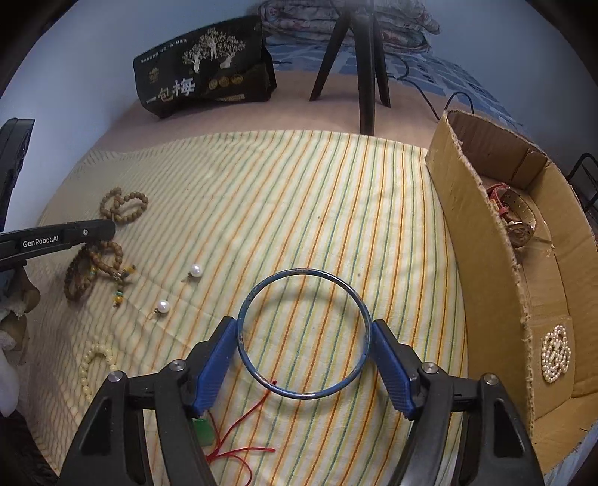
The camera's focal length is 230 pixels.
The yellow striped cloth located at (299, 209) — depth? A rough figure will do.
162 millimeters
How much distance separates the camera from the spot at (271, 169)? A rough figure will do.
185 millimeters
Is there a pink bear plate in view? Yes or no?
No
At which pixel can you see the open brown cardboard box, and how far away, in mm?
(482, 231), 92 millimeters
